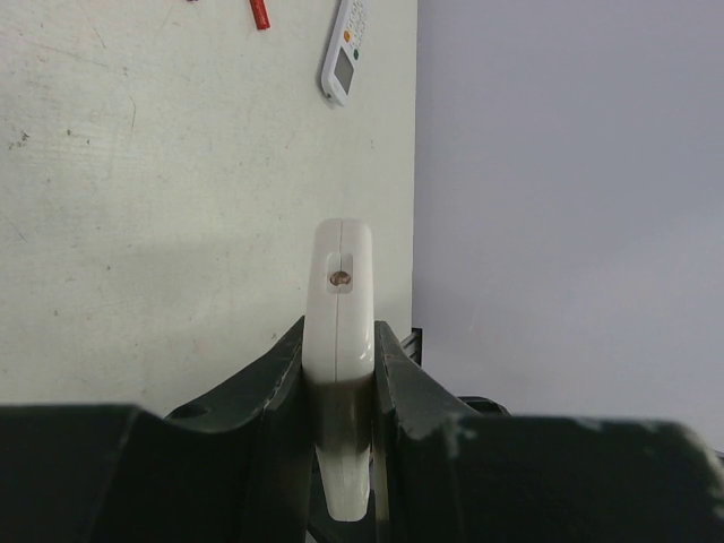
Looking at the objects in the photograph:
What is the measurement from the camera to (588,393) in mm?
739

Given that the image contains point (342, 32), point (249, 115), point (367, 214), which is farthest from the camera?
point (367, 214)

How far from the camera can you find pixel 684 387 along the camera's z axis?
2.231 ft

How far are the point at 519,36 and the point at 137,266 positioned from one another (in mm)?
694

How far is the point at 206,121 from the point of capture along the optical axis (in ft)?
1.098

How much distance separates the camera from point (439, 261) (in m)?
0.815

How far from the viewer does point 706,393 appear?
26.37 inches

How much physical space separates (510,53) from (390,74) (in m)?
0.222

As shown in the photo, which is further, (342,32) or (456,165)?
(456,165)

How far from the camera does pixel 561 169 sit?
2.327 ft

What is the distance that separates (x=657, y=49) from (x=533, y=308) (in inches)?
16.68

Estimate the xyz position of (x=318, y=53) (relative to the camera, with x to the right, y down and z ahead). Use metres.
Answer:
(-0.044, -0.236, 0.469)

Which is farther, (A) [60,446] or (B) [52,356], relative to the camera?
(B) [52,356]

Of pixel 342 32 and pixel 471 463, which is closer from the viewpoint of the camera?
pixel 471 463

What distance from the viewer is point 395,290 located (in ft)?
2.414

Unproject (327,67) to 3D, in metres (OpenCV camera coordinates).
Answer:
(-0.034, -0.219, 0.463)

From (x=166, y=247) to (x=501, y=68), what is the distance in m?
0.642

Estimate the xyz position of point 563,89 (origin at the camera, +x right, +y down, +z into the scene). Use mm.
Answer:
(321, -293, 692)

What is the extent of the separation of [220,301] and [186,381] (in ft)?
0.222

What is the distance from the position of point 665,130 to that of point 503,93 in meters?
0.244

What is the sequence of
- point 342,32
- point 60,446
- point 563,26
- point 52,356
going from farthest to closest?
1. point 563,26
2. point 342,32
3. point 52,356
4. point 60,446

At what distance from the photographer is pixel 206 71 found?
0.331 meters

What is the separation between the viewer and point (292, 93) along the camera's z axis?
432 mm
